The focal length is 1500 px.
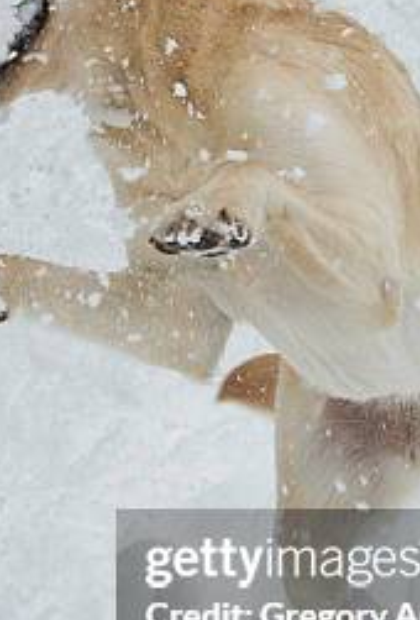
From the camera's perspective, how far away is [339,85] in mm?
2721

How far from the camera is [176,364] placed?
3.06 metres

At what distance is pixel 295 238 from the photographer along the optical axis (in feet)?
7.88

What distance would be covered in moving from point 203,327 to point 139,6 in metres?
0.66

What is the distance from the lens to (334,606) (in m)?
3.21

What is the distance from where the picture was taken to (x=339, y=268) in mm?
2493

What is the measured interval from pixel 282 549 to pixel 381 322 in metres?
0.82

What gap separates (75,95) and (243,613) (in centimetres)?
156

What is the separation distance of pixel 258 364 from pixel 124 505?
966mm

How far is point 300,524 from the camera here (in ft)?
10.6

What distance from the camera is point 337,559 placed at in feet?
10.6

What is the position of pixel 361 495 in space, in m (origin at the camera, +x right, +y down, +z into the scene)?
(0.32, 0.39, 3.19)

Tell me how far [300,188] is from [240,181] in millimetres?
278

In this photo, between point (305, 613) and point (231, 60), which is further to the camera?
point (305, 613)

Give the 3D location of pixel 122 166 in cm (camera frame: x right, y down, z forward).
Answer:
(-17, -28, 290)

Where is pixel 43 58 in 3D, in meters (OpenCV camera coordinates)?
(-0.32, -0.48, 2.86)

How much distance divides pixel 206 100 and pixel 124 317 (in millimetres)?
487

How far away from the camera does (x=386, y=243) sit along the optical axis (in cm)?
258

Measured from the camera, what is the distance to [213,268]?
99.5 inches
